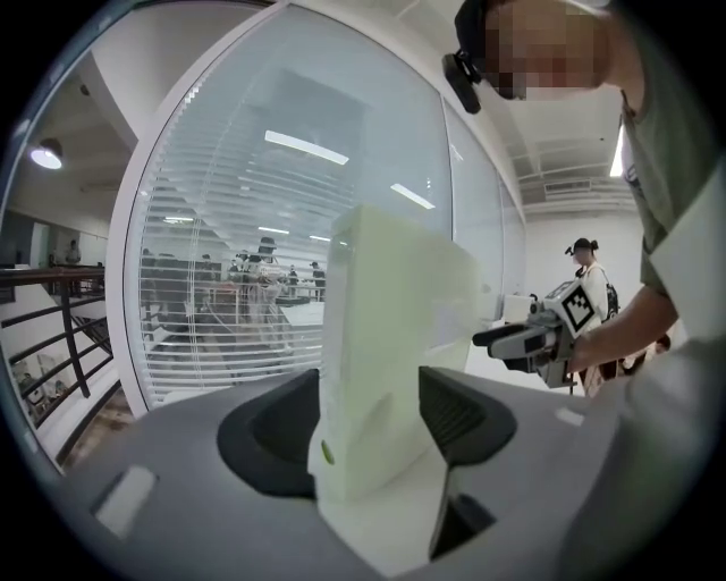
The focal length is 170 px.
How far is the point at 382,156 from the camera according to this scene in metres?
0.483

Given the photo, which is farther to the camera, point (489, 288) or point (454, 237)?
point (489, 288)

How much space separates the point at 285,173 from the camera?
0.339 m

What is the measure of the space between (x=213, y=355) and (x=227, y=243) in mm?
235

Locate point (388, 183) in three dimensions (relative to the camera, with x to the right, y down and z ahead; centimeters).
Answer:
(9.1, -34.1, 50.6)

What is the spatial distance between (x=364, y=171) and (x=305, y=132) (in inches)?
7.86

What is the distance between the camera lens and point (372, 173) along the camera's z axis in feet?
1.543

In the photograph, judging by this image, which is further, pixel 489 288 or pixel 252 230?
pixel 489 288

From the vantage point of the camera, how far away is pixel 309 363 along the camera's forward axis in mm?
405

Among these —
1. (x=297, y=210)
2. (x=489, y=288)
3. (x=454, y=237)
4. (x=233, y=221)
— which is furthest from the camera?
(x=489, y=288)

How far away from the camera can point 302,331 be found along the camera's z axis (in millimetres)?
396

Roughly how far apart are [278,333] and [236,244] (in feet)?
0.697

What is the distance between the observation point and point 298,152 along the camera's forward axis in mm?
347

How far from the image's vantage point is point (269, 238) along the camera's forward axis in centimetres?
34.1

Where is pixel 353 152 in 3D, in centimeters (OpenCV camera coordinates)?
(-2.1, -39.7, 42.8)

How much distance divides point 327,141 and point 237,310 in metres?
0.483

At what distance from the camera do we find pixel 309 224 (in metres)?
0.389

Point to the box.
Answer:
(391, 342)
